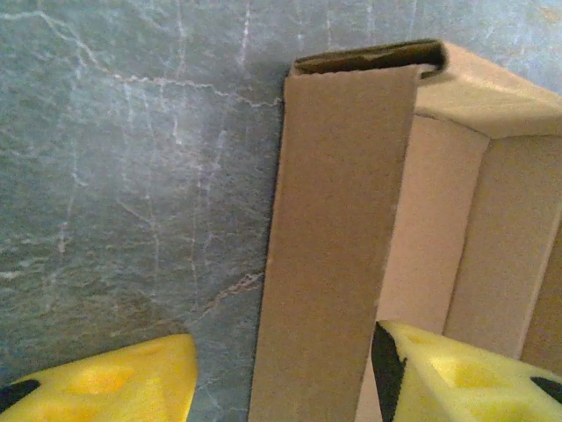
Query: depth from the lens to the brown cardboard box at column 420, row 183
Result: About 14.4 cm
